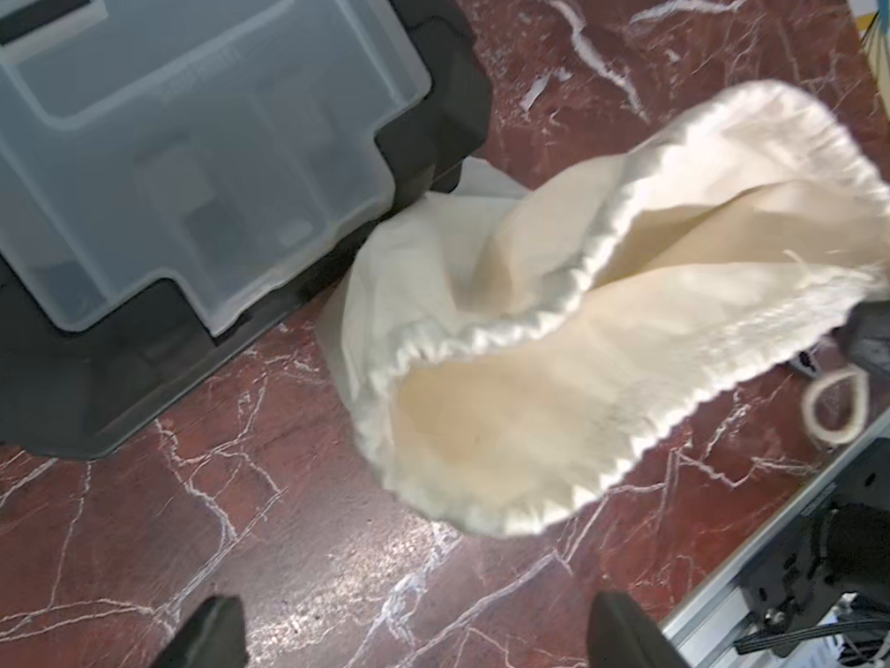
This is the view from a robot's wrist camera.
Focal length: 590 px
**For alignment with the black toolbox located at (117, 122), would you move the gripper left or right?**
Left

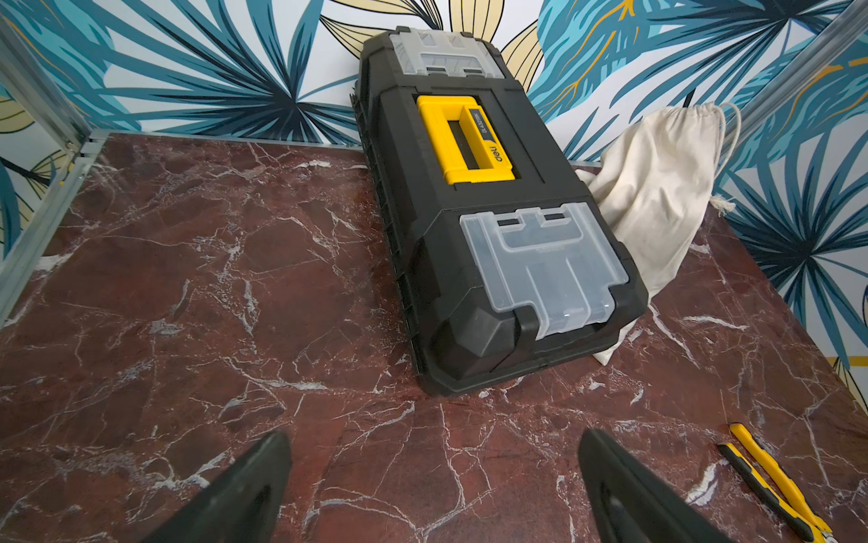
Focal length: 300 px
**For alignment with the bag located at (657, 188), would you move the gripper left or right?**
Right

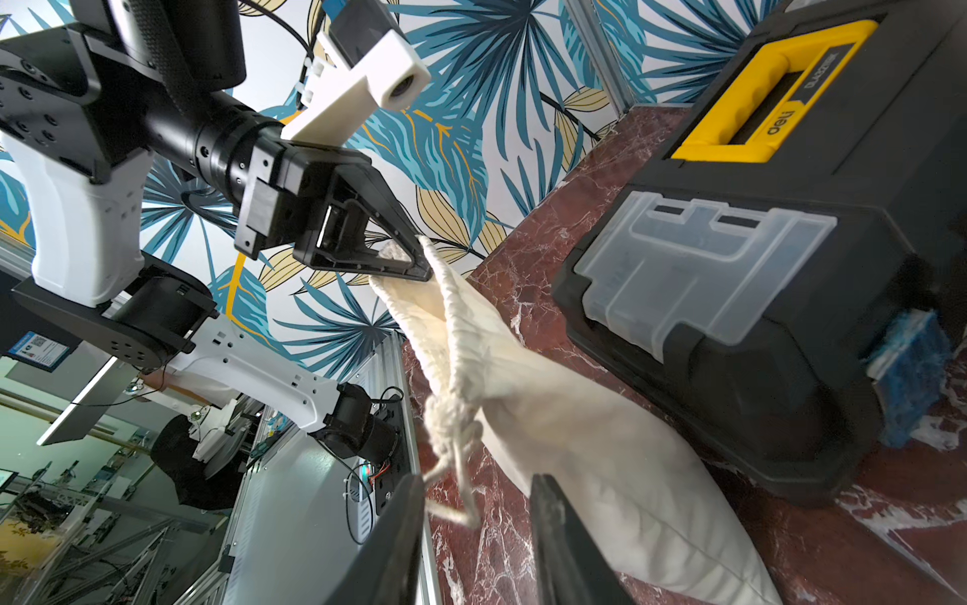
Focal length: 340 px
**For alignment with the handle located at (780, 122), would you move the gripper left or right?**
Right

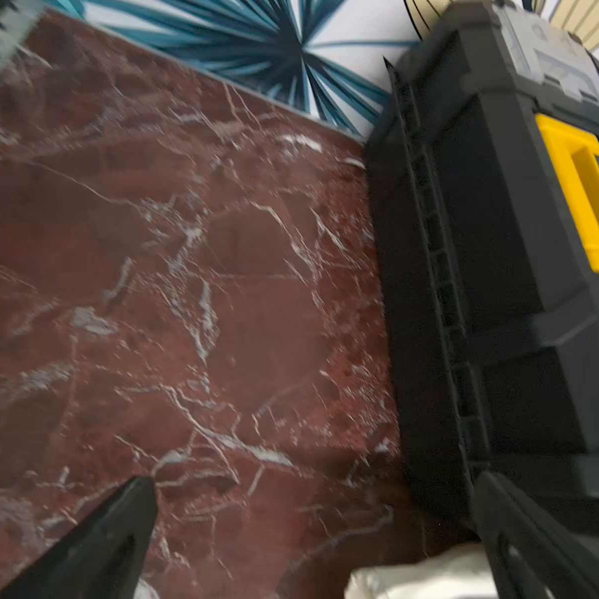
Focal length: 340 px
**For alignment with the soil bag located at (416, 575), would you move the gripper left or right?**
Right

